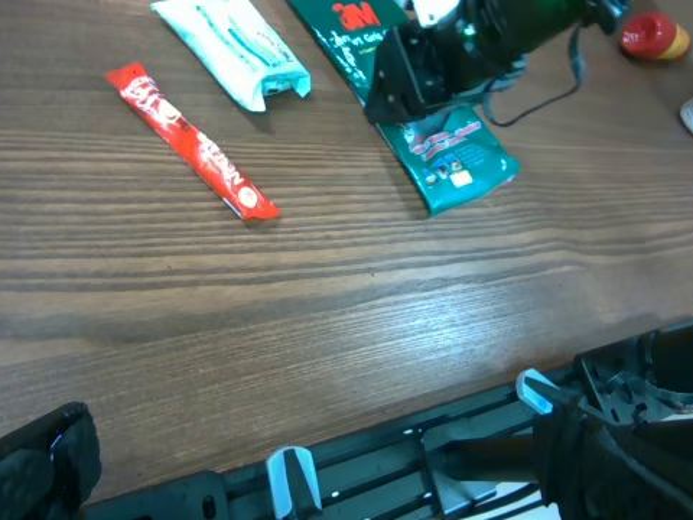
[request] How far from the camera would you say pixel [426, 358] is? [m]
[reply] Somewhere near 0.358 metres.
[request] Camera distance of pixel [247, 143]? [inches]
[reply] About 14.4 inches.
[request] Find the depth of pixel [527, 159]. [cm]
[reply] 51.4 centimetres.
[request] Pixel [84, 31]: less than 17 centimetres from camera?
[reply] No.
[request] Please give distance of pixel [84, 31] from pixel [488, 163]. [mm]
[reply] Around 358 millimetres, point to point.
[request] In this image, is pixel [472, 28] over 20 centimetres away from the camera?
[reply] Yes.
